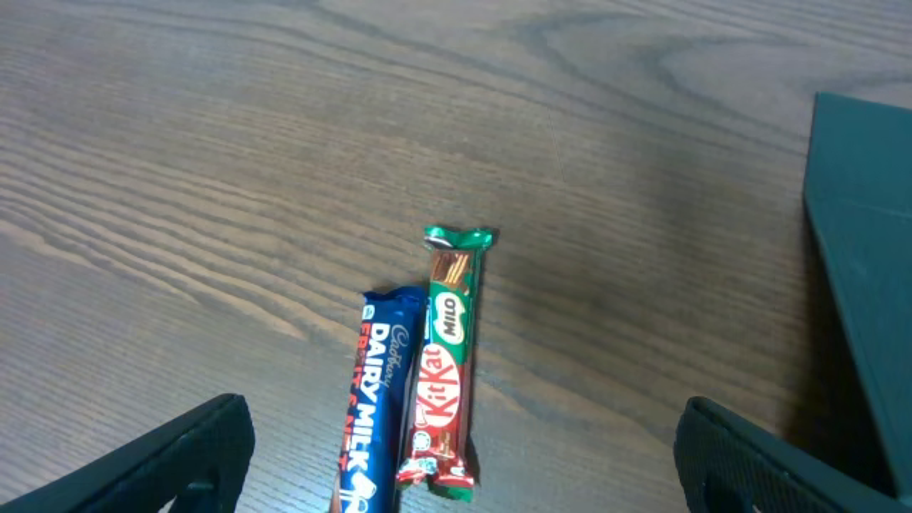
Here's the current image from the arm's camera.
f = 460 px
the blue Dairy Milk bar @ (374, 418) sideways distance from gripper ... 42 millimetres to the left
the red KitKat @ (445, 362) sideways distance from gripper ... 7 millimetres to the left
the red KitKat @ (445, 362) range from camera ... 239 millimetres
forward distance from the fingertips along the gripper's pointing direction to the blue Dairy Milk bar @ (374, 418) ... 102 millimetres
